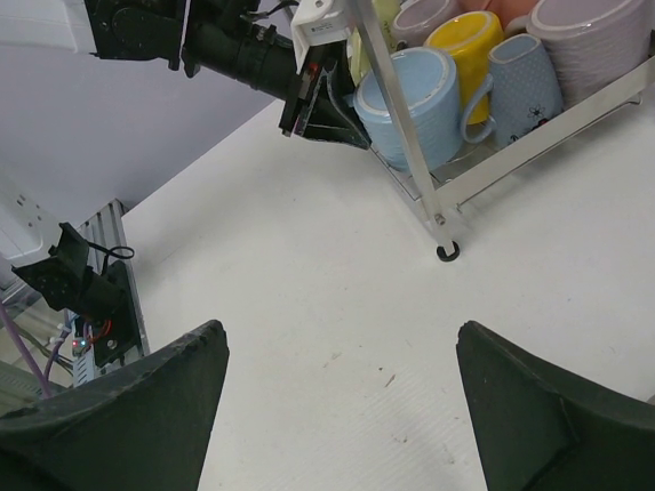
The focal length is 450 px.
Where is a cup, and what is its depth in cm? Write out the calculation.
Position in the image: (521, 82)
Endpoints: (489, 67), (527, 132)
Size in the image = sqrt((527 - 489)**2 + (132 - 67)**2) = 75 px
Real size ~ 7.0 cm
Distance from the camera = focal length * real size / size in the image = 450 * 7.0 / 75 = 42.0 cm
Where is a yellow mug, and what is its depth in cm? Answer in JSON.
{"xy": [468, 37], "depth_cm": 44.3}
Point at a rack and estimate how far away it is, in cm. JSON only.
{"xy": [432, 193], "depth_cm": 39.2}
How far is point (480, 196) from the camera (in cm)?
49.4
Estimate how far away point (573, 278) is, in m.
0.396
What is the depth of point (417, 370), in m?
0.408
